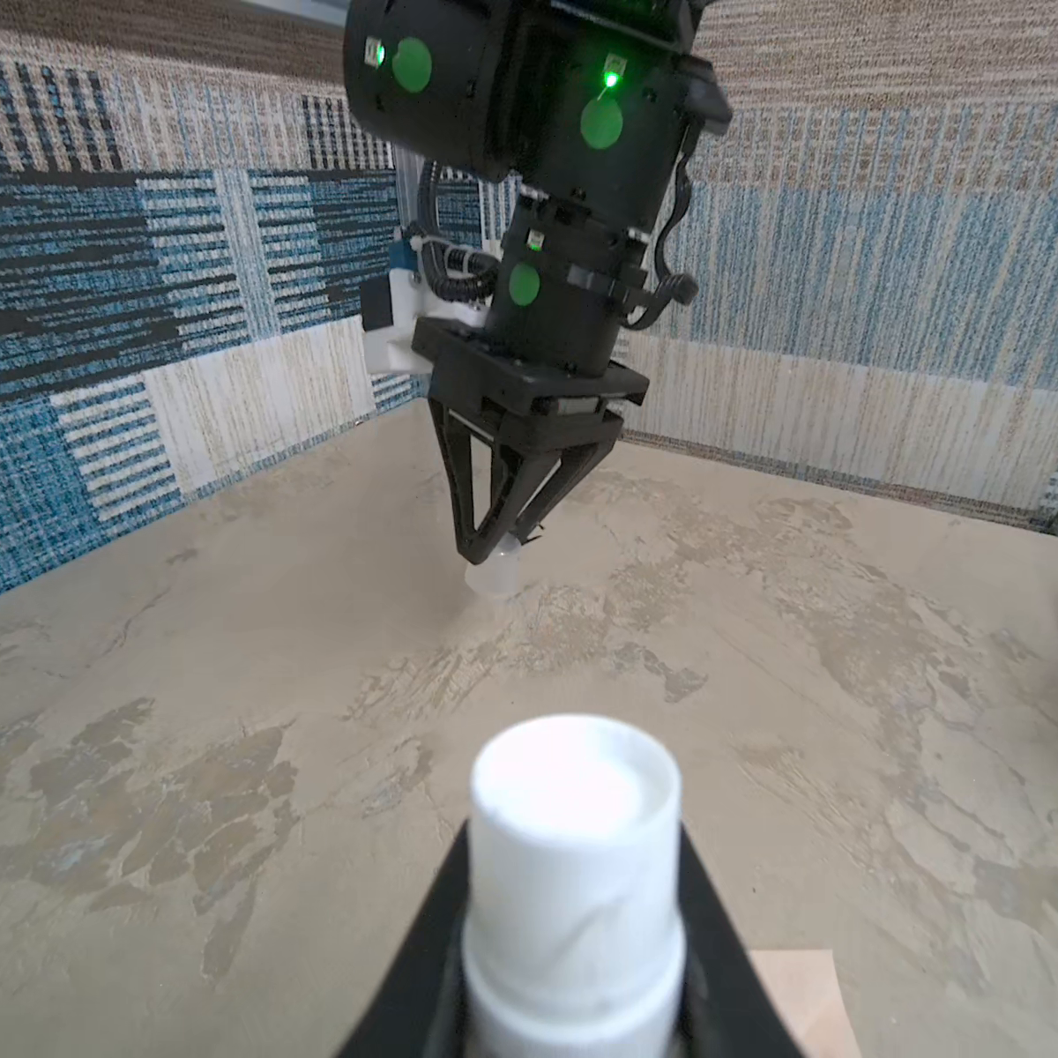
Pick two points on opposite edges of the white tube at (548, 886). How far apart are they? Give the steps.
Actual span ≈ 2.1 cm
Edge pixels: (471, 886), (675, 886)
Span in pixels = 675 - 471 = 204 px
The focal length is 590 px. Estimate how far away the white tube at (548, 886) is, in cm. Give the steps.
Distance = focal length * actual span / span in pixels = 590 * 2.1 / 204 = 6.1 cm
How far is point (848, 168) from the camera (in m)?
0.526
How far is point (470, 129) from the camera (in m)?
0.221
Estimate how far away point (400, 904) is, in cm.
25.0
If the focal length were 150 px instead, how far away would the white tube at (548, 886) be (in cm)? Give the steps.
Distance = focal length * actual span / span in pixels = 150 * 2.1 / 204 = 1.5 cm
